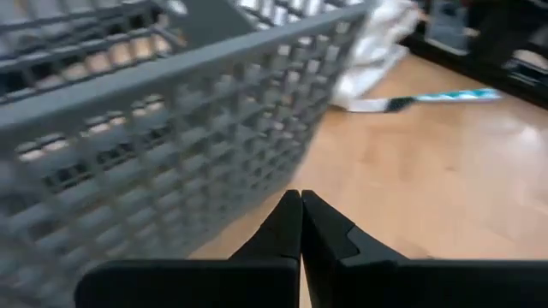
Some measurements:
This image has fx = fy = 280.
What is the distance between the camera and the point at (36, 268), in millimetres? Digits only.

91

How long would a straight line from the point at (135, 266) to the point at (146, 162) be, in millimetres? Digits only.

68

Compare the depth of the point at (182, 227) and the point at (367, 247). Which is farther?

point at (182, 227)

